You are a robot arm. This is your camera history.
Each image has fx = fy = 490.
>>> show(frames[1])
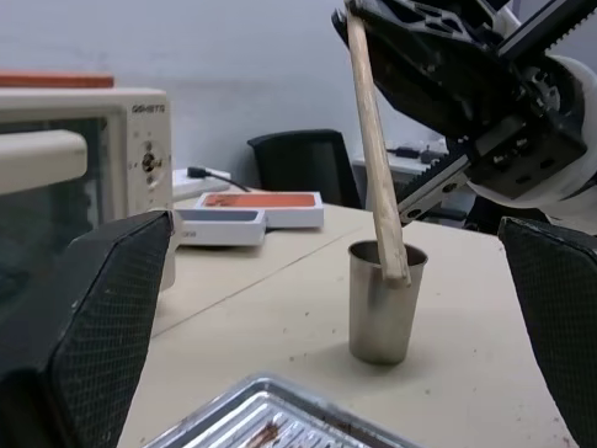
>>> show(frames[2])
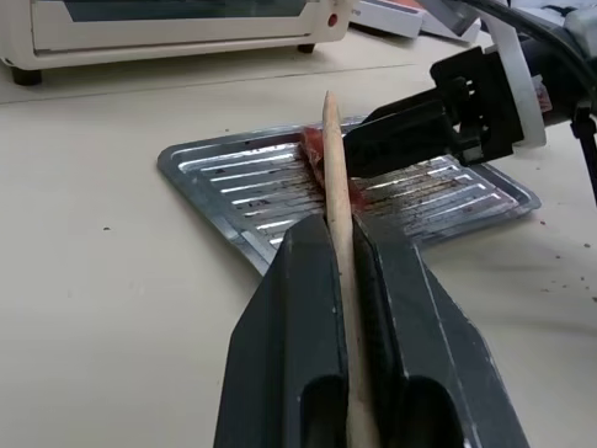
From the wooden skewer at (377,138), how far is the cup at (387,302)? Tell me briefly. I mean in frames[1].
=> Just about 24.3 centimetres.
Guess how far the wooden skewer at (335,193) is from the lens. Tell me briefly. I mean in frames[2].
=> Approximately 10.7 centimetres.
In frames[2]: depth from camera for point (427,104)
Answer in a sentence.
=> It's 25.3 centimetres away.
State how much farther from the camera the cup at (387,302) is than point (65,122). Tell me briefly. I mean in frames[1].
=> 6.4 centimetres farther.
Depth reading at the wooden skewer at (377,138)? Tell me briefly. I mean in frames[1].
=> Somewhere near 14.2 centimetres.
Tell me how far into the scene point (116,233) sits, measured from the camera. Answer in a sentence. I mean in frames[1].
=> It's about 7.9 centimetres away.
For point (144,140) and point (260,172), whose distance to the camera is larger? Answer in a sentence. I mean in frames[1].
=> I think point (260,172).
